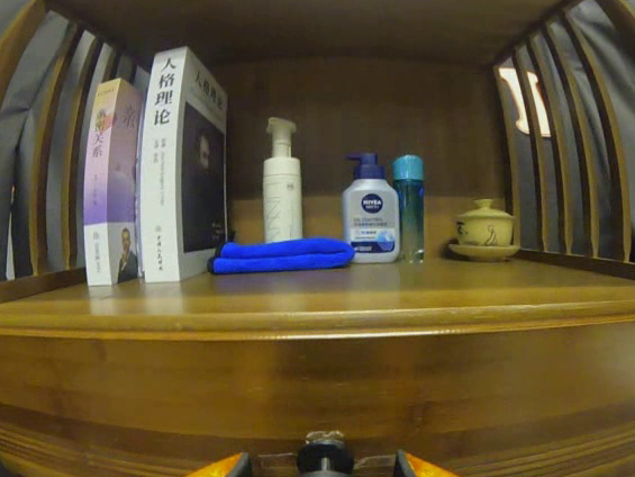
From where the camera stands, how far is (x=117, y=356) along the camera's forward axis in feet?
0.456

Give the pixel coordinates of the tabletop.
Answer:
[391,294]

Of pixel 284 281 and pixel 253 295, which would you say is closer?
pixel 253 295

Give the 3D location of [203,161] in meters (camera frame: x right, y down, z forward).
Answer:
(-0.121, -0.100, 0.381)

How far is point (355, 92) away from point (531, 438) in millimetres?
518

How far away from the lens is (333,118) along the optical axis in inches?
19.86

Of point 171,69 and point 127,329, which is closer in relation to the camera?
point 127,329

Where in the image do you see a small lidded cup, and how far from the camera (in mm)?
(484, 227), 388 mm

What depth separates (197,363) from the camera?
0.138 meters

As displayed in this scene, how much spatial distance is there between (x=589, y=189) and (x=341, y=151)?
12.64 inches

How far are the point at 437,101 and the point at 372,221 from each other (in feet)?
0.892

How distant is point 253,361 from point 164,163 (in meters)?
0.241

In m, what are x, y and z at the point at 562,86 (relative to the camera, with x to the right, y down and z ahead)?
(0.262, -0.217, 0.311)

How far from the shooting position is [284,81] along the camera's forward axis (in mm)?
511

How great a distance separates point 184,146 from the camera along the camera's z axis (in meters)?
0.325

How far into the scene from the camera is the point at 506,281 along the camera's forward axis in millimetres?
226

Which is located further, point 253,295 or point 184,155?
point 184,155

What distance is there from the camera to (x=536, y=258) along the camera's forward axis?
0.392 meters

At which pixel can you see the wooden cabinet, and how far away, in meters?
(324, 389), 0.138 meters

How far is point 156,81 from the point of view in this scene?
30.8 cm

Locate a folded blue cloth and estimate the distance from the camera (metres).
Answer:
(282, 255), 0.342 metres
